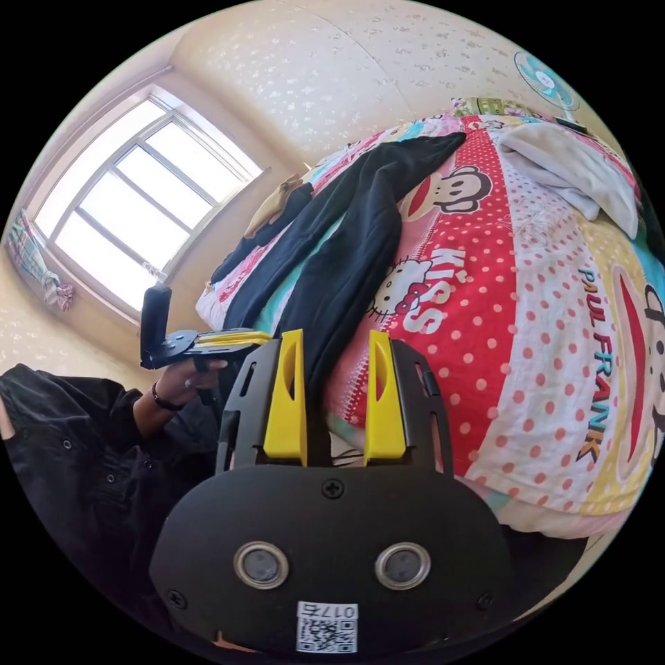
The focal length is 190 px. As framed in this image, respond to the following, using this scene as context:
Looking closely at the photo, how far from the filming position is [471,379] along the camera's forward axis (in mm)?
114

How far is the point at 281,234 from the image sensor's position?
0.598 meters

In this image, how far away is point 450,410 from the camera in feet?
0.377

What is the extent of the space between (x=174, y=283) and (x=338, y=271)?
1657 millimetres

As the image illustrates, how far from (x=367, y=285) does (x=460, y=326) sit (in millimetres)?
110

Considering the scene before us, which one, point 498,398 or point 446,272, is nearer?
point 498,398

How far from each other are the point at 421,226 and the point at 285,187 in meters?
0.655

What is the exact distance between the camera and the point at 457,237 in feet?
0.590

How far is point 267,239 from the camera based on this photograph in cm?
65.1

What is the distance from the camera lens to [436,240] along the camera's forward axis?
198 millimetres

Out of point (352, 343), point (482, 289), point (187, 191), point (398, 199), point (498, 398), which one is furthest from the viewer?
point (187, 191)

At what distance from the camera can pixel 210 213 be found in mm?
1329

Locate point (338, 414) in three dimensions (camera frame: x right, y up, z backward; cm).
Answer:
(0.4, -6.9, -17.4)

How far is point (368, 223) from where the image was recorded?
0.268 metres

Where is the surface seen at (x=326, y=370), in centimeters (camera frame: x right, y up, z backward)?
(-0.7, -3.0, -19.3)

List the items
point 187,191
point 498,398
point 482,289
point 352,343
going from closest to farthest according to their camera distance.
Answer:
point 498,398 < point 482,289 < point 352,343 < point 187,191

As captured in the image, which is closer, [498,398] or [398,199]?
[498,398]

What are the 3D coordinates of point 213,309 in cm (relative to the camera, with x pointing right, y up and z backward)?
(-43.7, 11.3, -62.1)

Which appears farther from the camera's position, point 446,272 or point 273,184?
point 273,184

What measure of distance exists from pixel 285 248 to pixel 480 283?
43.9 centimetres

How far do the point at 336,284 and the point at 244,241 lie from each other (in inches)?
28.23

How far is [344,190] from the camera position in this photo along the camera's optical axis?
409 millimetres

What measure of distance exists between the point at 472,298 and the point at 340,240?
0.235 meters
